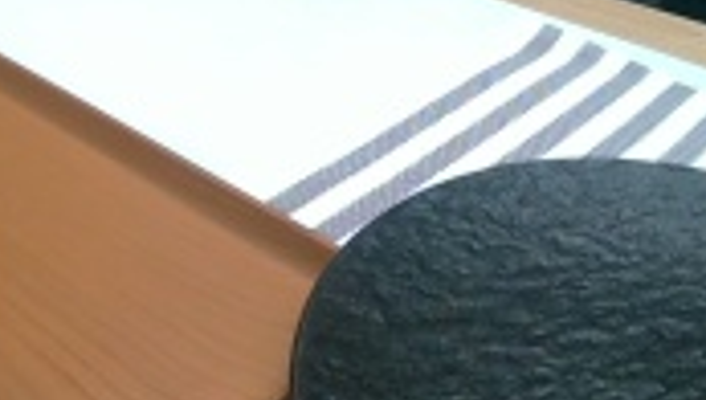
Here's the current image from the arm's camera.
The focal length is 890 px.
the plate seen at (593, 393) z distance from camera: 0.242 metres.
camera-to-spot at pixel (136, 132) distance: 0.328 metres.
the plate seen at (593, 393) ↔ the spot at pixel (120, 71) distance: 0.257 metres.
distance between the spot at pixel (206, 287) and the spot at pixel (671, 238): 0.150 metres.
the spot at pixel (206, 287) z distance from camera: 0.278 metres.
depth at the spot at pixel (83, 112): 0.343 metres.
the spot at pixel (136, 132) to the spot at pixel (438, 91) dist: 0.138 metres.
